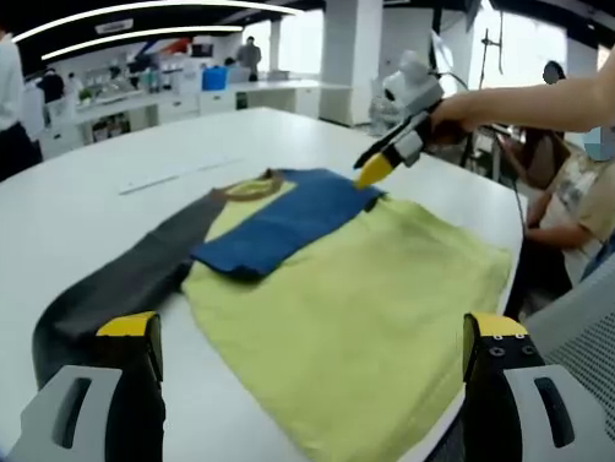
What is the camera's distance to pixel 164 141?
681 mm

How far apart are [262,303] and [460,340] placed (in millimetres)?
195

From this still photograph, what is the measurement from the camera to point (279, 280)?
26.6 cm

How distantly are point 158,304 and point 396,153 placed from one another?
31.7 cm

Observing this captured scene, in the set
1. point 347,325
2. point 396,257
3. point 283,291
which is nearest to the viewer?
point 347,325

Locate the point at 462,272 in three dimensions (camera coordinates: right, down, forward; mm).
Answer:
(191, 56, 280)

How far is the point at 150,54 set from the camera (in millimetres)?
4101

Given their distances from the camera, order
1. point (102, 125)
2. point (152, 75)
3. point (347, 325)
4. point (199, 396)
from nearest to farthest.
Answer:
point (199, 396) → point (347, 325) → point (102, 125) → point (152, 75)

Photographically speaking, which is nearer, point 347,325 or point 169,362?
point 169,362

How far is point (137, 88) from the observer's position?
13.337ft

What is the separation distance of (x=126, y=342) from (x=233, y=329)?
0.146 m

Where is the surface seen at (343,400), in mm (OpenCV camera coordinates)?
(26, 127, 164)

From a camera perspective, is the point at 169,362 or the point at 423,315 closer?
the point at 169,362

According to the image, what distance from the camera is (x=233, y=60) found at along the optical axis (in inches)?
144.17

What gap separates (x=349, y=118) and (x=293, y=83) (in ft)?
3.791

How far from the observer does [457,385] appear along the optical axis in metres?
0.166

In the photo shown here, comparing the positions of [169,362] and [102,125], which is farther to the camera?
[102,125]

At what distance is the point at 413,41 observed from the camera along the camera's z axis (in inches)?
138.14

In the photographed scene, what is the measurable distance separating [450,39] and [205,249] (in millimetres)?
4992

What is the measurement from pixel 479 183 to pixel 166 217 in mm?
671

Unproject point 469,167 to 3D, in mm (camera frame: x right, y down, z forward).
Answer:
(1510, -561, 2028)

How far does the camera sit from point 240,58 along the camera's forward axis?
3732 millimetres

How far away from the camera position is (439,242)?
333 millimetres
